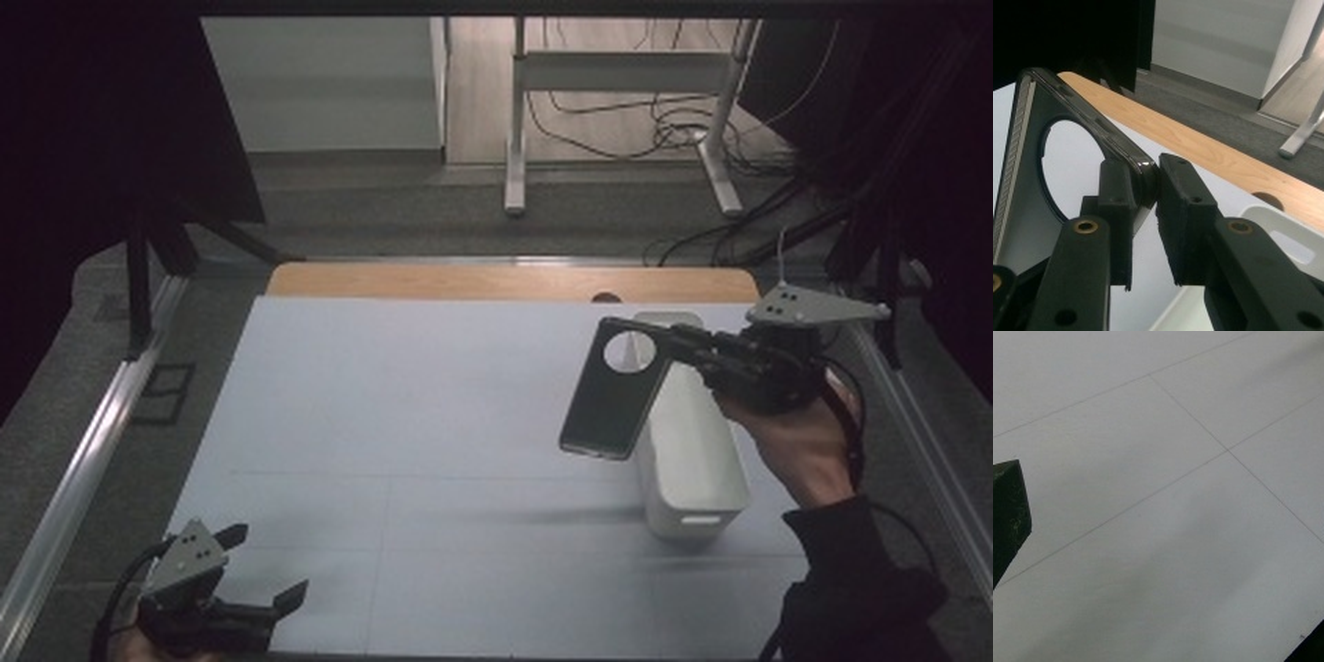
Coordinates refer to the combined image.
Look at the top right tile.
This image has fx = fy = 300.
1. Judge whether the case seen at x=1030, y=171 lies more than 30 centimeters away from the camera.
No.
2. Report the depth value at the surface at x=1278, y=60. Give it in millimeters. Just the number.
1715
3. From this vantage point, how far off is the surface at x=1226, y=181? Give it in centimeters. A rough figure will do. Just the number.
46
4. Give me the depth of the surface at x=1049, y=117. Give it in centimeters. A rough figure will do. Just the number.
13
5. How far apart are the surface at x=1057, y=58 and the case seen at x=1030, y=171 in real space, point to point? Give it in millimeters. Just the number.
1409
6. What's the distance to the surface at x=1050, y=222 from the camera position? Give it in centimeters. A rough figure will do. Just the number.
16
